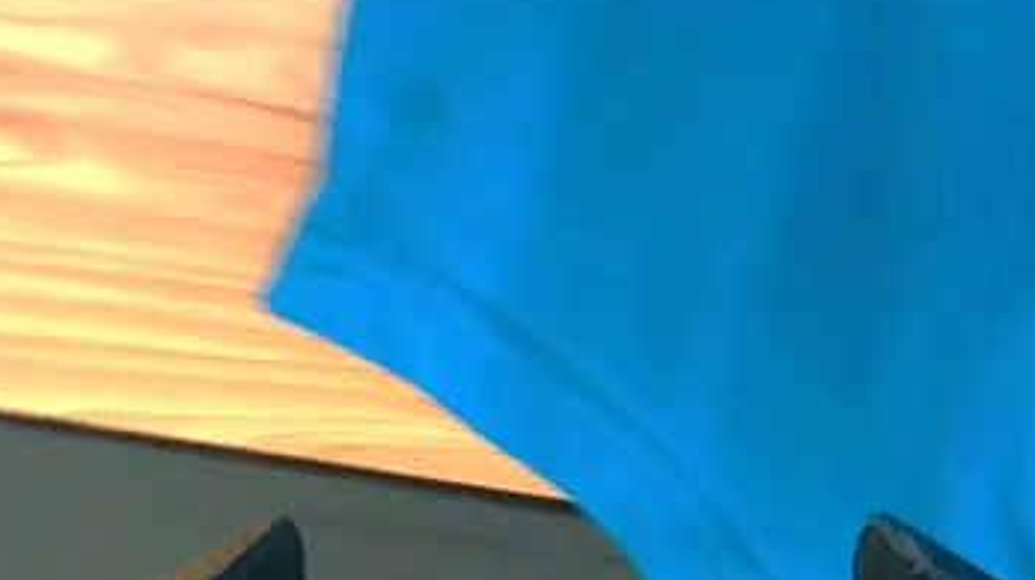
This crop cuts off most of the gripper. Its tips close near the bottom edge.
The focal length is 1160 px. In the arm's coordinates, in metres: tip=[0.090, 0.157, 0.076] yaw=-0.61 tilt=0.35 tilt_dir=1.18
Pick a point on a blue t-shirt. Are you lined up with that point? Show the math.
Blue t-shirt: at (938, 108)
Going straight down, the gripper lands at: (613, 346)
Gap right in the picture ≈ 0.049 m
Gap up in the picture ≈ 0.043 m
Picture right, in the arm's axes = (cos(yaw), sin(yaw)) = (cos(-0.61), sin(-0.61)) = (0.820, -0.573)
Picture up, in the arm's axes = (-sin(yaw), cos(yaw)) = (0.573, 0.820)
Move = gap right × picture right + gap up × picture up = 0.049 × (0.820, -0.573) + 0.043 × (0.573, 0.820) = (0.065, 0.007) m
New position = tip + move = (0.090, 0.157) + (0.065, 0.007) = (0.155, 0.164) m
Distance to move = √(0.065² + 0.007²) = 0.065 m
Lined up (within 0.02 m)? 0.065 ≥ 0.02, so no
